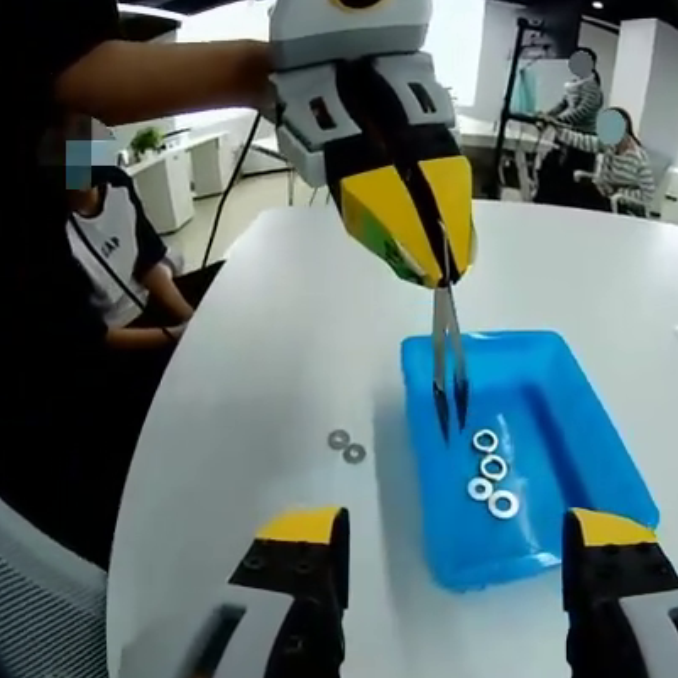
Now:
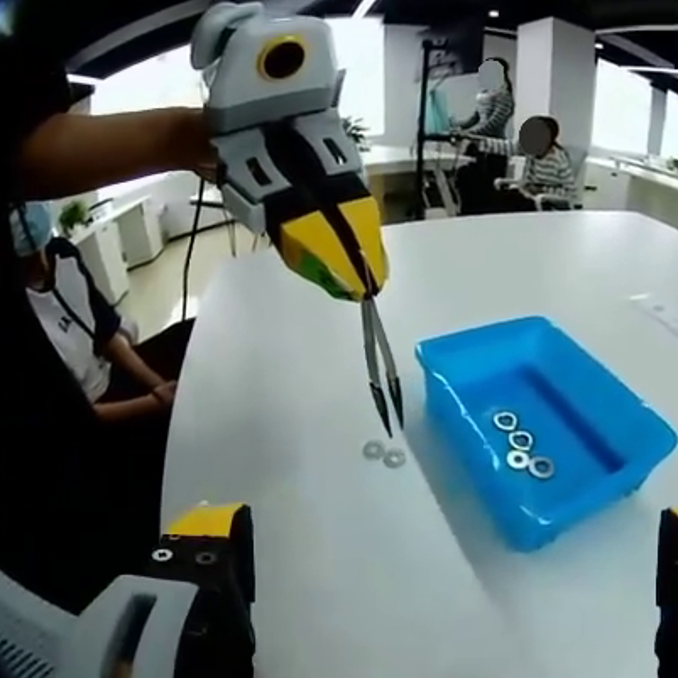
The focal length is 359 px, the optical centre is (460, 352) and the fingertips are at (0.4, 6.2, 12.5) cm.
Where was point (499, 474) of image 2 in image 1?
[452, 500]
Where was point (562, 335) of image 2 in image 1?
[572, 360]
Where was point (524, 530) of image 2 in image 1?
[455, 569]
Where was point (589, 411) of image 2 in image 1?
[579, 453]
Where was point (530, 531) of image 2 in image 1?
[461, 572]
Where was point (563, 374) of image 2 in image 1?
[566, 404]
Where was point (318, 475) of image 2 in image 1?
[278, 454]
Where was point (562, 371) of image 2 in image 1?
[565, 400]
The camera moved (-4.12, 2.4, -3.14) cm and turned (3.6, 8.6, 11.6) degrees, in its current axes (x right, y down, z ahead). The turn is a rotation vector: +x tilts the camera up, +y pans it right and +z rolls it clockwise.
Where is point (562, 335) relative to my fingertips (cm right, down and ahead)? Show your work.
In image 1: (572, 360)
Lens distortion: small
Without the rotation = (572, 360) rotated by (-3.6, -8.6, -11.6) degrees = (517, 365)
Shift in x = 517 - 562 = -45 px
Pixels from centre = 517 - 460 = 57 px
Depth = (focal length · move right - pixels from centre · move ahead) / shift = (359 · (-4.12) - 57 · (-3.14)) / (-45) = (-1479.08 - (-178.98)) / (-45) = -1300.1 / (-45) = 28.9 cm
Right of the camera ≈ 8.5 cm
Down from the camera ≈ -1.4 cm
Offset = (right, down, depth) - fingertips = (8.5, -1.4, 28.9) - (0.4, 6.2, 12.5) = (8.1, -7.6, 16.4) cm
Would the fingertips close on that exact spot? no
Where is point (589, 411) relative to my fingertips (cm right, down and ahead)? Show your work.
In image 1: (579, 453)
Lens distortion: small
Without the rotation = (579, 453) rotated by (-3.6, -8.6, -11.6) degrees = (543, 453)
Shift in x = 543 - 589 = -46 px
Pixels from centre = 543 - 460 = 83 px
Depth = (focal length · move right - pixels from centre · move ahead) / shift = (359 · (-4.12) - 83 · (-3.14)) / (-46) = (-1479.08 - (-260.62)) / (-46) = -1218.46 / (-46) = 26.5 cm
Right of the camera ≈ 10.1 cm
Down from the camera ≈ 4.6 cm
Offset = (right, down, depth) - fingertips = (10.1, 4.6, 26.5) - (0.4, 6.2, 12.5) = (9.7, -1.6, 14.0) cm
Would the fingertips close on that exact spot? no
